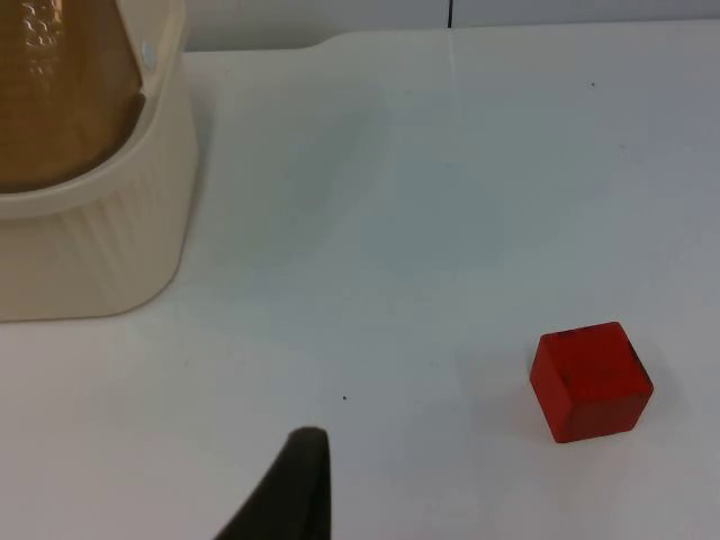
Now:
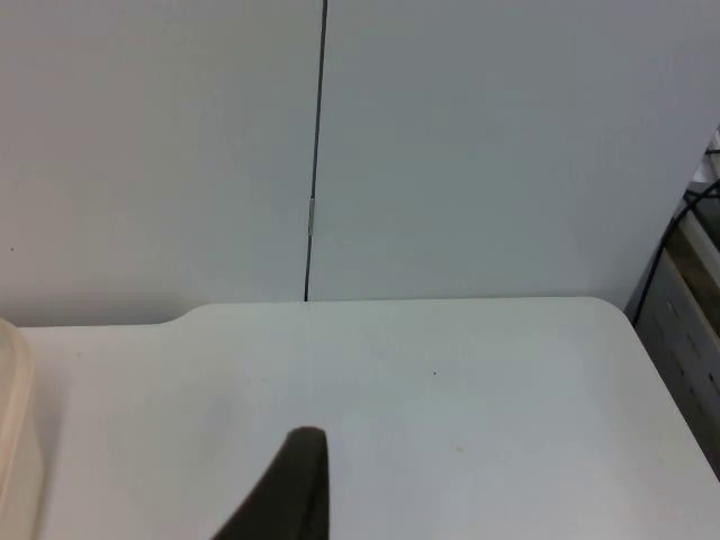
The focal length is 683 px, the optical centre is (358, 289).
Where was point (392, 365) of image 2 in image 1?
[543, 78]
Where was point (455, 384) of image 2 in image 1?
[615, 93]
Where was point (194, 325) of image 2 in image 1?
[334, 51]
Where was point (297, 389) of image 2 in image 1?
[441, 99]
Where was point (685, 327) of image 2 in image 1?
out of view
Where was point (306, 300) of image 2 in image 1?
[450, 27]
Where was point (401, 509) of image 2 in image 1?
[553, 190]
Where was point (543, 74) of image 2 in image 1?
out of view
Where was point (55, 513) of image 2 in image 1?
[212, 186]
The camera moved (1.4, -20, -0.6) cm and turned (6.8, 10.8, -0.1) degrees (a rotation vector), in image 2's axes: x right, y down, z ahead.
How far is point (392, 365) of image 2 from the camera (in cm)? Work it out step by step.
Match in image 1: (543, 78)
Lens distortion: small
Without the rotation = (543, 78) rotated by (-6.8, -10.8, 0.1) degrees = (407, 170)
Parallax in y = 170 − 365 = -195 px
Pixels from centre = 170 − 289 = -119 px
Depth = (focal length × move down − pixels from centre × move ahead) ÷ parallax = (683 × (-20) − (-119) × (-0.6)) ÷ (-195) = (-13660 − 71.4) ÷ (-195) = -13731.4 ÷ (-195) = 70.4 cm
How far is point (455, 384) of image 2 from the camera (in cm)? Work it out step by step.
Match in image 1: (615, 93)
Lens distortion: small
Without the rotation = (615, 93) rotated by (-6.8, -10.8, 0.1) degrees = (472, 186)
Parallax in y = 186 − 384 = -198 px
Pixels from centre = 186 − 289 = -103 px
Depth = (focal length × move down − pixels from centre × move ahead) ÷ parallax = (683 × (-20) − (-103) × (-0.6)) ÷ (-198) = (-13660 − 61.8) ÷ (-198) = -13721.8 ÷ (-198) = 69.3 cm
